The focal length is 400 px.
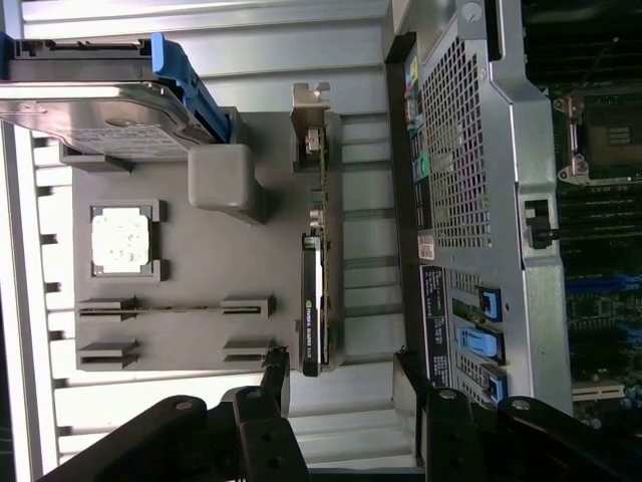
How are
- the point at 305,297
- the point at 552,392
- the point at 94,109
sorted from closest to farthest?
1. the point at 552,392
2. the point at 94,109
3. the point at 305,297

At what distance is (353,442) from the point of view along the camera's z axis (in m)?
0.328

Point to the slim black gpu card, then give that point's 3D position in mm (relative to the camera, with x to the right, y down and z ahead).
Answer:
(312, 311), at (-5, 41, 248)

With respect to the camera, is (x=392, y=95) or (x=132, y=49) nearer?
(x=132, y=49)

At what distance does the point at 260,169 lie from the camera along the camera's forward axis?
32.1 cm

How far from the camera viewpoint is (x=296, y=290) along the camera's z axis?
0.321 metres

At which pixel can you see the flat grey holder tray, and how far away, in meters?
(201, 261), 0.321 meters

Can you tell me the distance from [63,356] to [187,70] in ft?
0.898

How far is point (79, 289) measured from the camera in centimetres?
31.9

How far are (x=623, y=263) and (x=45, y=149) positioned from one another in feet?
1.573

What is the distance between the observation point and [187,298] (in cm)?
32.1

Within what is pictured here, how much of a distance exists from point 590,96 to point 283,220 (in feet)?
0.859

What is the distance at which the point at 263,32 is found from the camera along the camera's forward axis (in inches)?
12.79

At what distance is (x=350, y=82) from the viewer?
12.82 inches

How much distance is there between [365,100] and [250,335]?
0.704ft

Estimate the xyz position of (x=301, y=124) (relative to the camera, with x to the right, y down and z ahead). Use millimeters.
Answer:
(-11, -72, 234)

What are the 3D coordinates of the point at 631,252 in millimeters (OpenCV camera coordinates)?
(248, 5, 311)

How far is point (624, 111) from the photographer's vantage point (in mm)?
308
